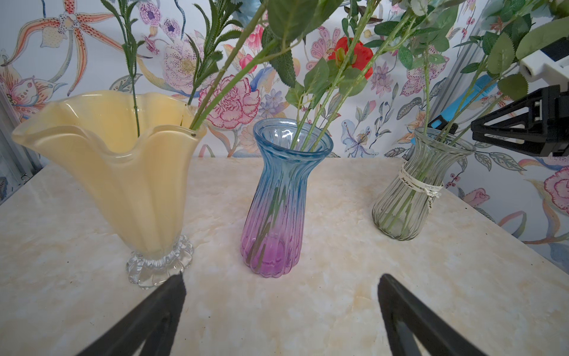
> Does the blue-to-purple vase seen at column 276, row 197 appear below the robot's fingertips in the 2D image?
No
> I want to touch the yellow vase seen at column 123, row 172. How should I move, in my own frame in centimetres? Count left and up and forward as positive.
(+13.4, +1.3, +8.9)
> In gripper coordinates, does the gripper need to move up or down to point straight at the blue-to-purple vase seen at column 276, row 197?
down
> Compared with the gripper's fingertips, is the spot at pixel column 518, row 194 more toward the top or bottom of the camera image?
Top
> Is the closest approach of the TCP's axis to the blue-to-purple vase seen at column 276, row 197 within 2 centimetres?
No
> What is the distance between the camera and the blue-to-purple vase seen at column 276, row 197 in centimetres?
25.9
